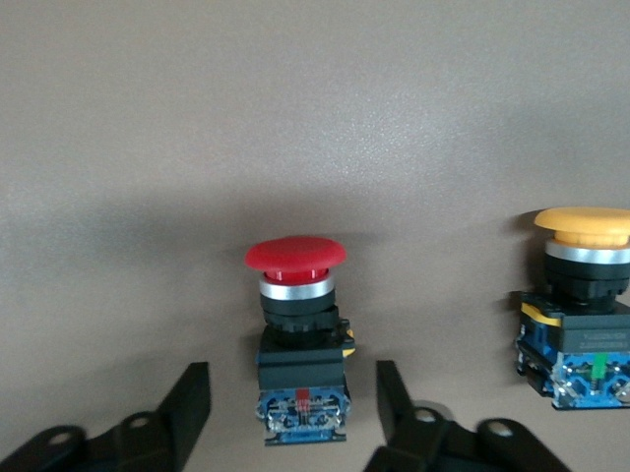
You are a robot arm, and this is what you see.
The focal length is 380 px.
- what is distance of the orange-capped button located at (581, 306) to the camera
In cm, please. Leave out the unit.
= 14.5
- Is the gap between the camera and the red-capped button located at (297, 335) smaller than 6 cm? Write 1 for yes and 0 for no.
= 0
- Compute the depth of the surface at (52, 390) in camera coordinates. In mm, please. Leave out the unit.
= 168
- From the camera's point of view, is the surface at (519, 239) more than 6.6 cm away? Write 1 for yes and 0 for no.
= 1
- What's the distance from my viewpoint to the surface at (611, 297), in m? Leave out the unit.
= 0.144
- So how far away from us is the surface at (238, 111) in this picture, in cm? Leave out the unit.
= 15.4
